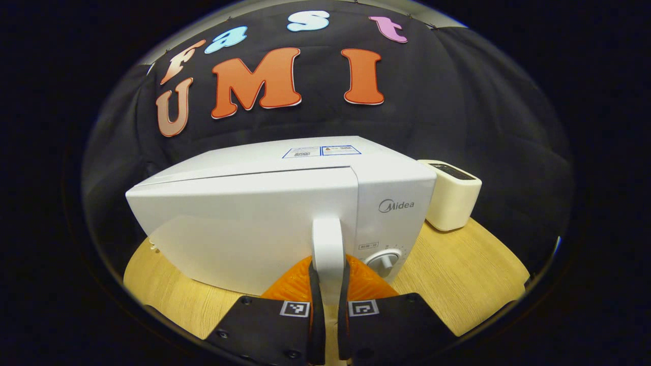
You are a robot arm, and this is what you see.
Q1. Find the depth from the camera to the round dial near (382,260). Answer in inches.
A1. Around 5.6 in.

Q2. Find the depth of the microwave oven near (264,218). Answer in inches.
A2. Around 4.5 in.

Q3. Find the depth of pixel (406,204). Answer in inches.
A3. Around 4.7 in.

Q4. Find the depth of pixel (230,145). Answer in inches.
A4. Around 22.2 in.

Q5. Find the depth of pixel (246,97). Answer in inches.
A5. Around 18.6 in.

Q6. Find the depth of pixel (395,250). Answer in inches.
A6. Around 5.7 in.

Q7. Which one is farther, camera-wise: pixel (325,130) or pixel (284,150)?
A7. Pixel (325,130).

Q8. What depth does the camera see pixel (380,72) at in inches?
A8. Around 17.5 in.

